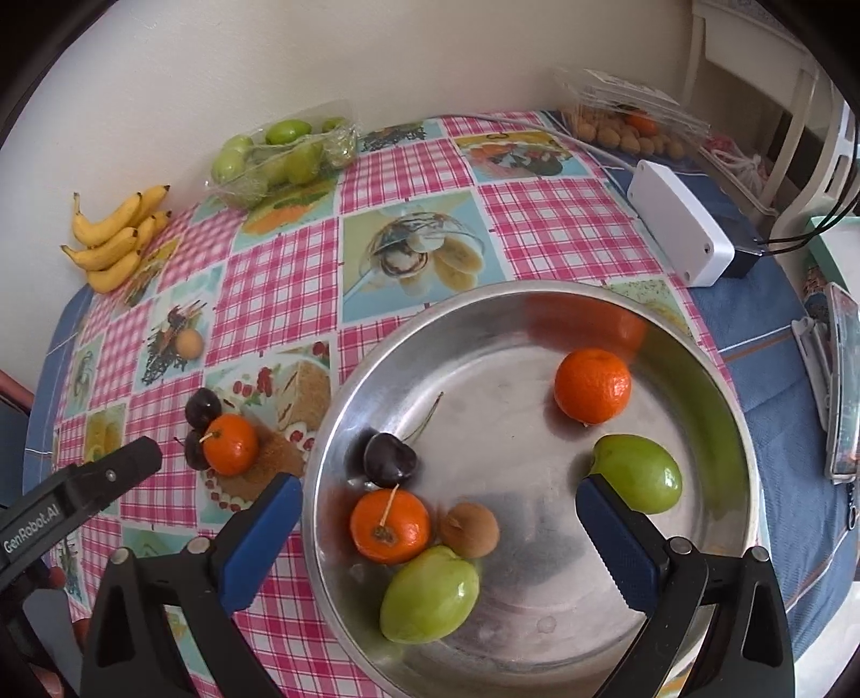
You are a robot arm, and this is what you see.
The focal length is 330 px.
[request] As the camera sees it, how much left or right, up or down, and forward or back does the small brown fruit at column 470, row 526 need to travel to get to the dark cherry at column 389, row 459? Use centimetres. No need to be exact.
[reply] 4 to the left, 3 up and 2 forward
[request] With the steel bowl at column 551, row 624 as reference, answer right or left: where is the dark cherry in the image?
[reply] left
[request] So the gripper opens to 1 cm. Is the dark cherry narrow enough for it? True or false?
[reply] False.
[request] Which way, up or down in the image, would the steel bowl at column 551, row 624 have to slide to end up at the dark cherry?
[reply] up
